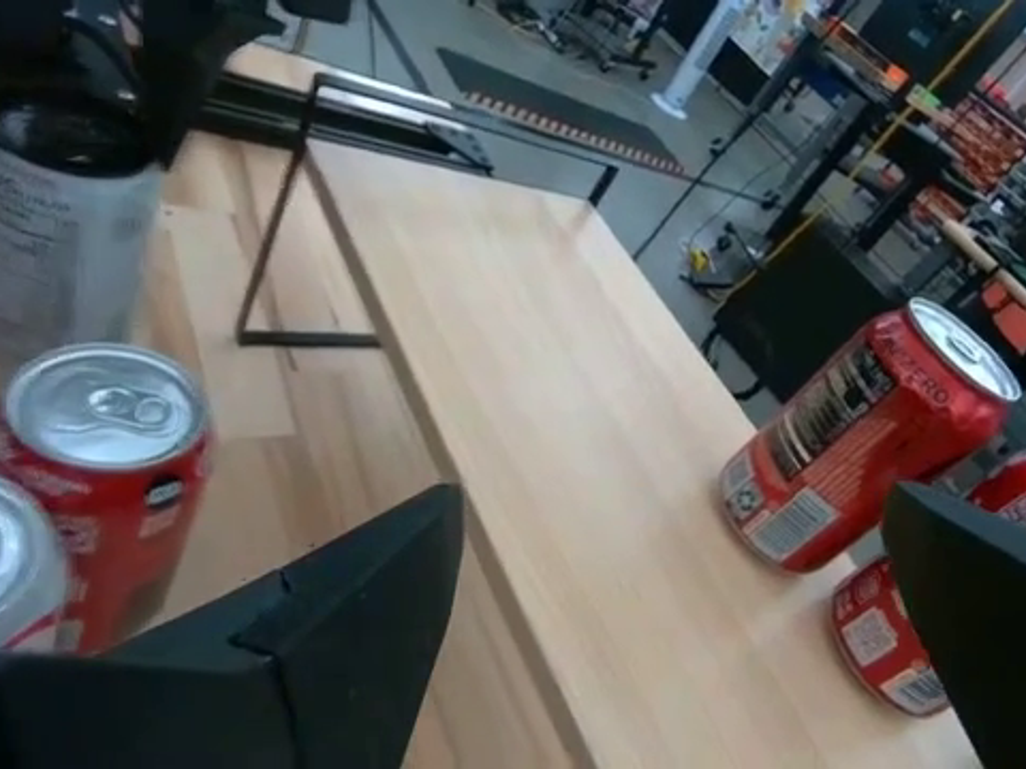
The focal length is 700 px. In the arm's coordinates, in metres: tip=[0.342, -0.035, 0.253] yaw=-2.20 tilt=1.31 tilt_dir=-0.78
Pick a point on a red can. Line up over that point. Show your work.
Red can: pixel (97, 441)
Where the gripper would land: below the picture
Offset right in the picture ≈ -0.120 m
Offset up in the picture ≈ 0.086 m
Picture right, in the arm's axes = (cos(yaw), sin(yaw)) = (cos(-2.20), sin(-2.20)) = (-0.589, -0.808)
Picture up, in the arm's axes = (-sin(yaw), cos(yaw)) = (0.808, -0.589)
Move = offset right * picture right + offset up * picture up = -0.120 * (-0.589, -0.808) + 0.086 * (0.808, -0.589) = (0.140, 0.046) m
New position = tip + move = (0.342, -0.035) + (0.140, 0.046) = (0.482, 0.011) m
Length of the move = sqrt(0.140^2 + 0.046^2) = 0.147 m
Lined up already (within 0.02 m)? 0.147 >= 0.02, so no
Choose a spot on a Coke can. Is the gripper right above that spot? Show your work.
Coke can: pixel (900, 406)
Where the gripper would land: below the picture
Offset right in the picture ≈ 0.122 m
Offset up in the picture ≈ 0.123 m
Picture right, in the arm's axes = (cos(yaw), sin(yaw)) = (cos(-2.20), sin(-2.20)) = (-0.589, -0.808)
Picture up, in the arm's axes = (-sin(yaw), cos(yaw)) = (0.808, -0.589)
Move = offset right * picture right + offset up * picture up = 0.122 * (-0.589, -0.808) + 0.123 * (0.808, -0.589) = (0.028, -0.171) m
New position = tip + move = (0.342, -0.035) + (0.028, -0.171) = (0.370, -0.206) m
Length of the move = sqrt(0.028^2 + (-0.171)^2) = 0.173 m
Lined up (within 0.02 m)? 0.173 >= 0.02, so no
